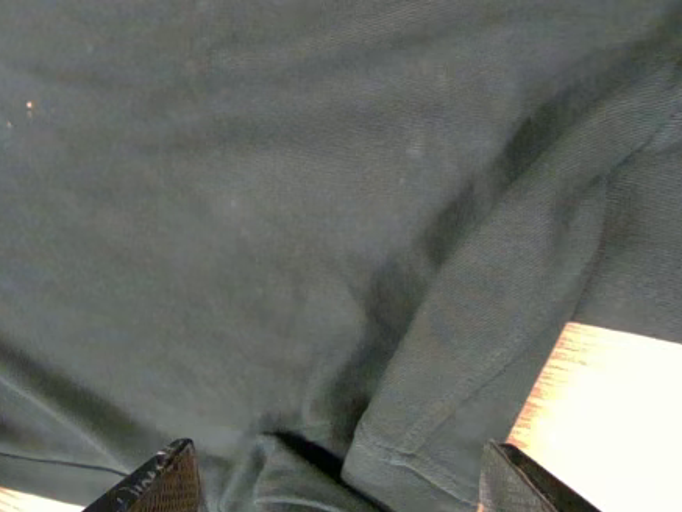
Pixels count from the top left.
- In the wrist view, how should the gripper be shifted to sit in line with the black garment at <250, 220> (centimetres)? Positive means right and up.
= [-4.6, +0.0]
- What distance is the black garment at <250, 220> from the camera at (centimetres)?
= 22.9
